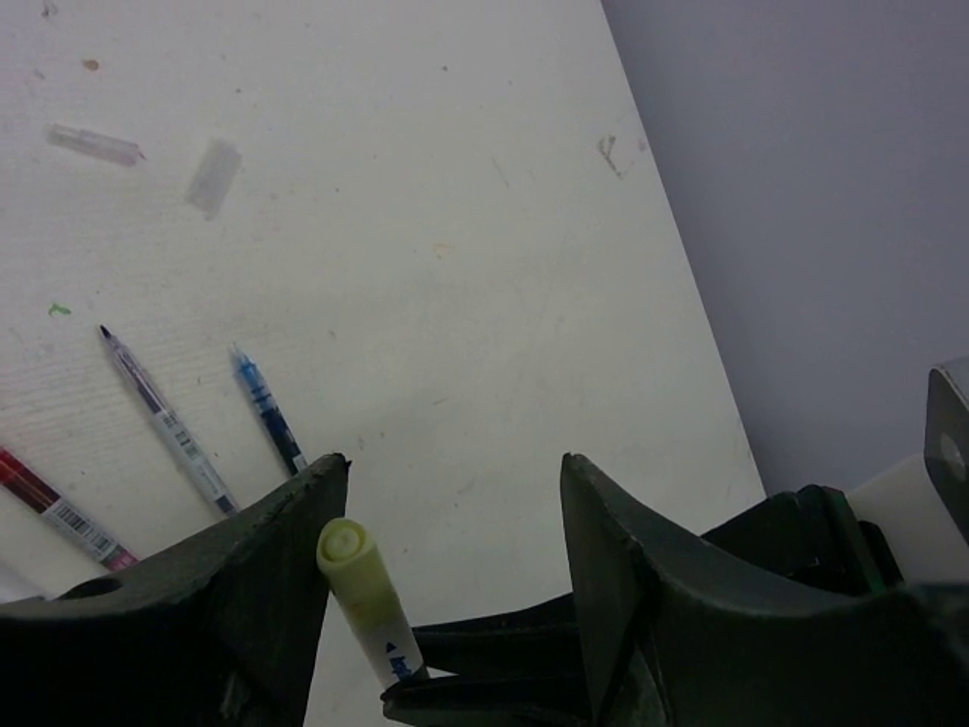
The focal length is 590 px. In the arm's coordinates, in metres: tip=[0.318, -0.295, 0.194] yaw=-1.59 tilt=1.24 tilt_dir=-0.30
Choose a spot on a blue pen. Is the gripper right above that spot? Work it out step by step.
Blue pen: at (267, 409)
Where the gripper would land: (226, 505)
Offset right in the picture ~ 0.013 m
Offset up in the picture ~ 0.049 m
Picture right, in the arm's axes = (cos(yaw), sin(yaw)) = (cos(-1.59), sin(-1.59)) = (-0.019, -1.000)
Picture up, in the arm's axes = (-sin(yaw), cos(yaw)) = (1.000, -0.019)
Move = offset right * picture right + offset up * picture up = 0.013 * (-0.019, -1.000) + 0.049 * (1.000, -0.019) = (0.049, -0.014) m
Goal = tip + move = (0.318, -0.295) + (0.049, -0.014) = (0.367, -0.309) m
Length of the move = sqrt(0.049**2 + (-0.014)**2) = 0.051 m
Lined up (within 0.02 m)? 0.051 >= 0.02, so no
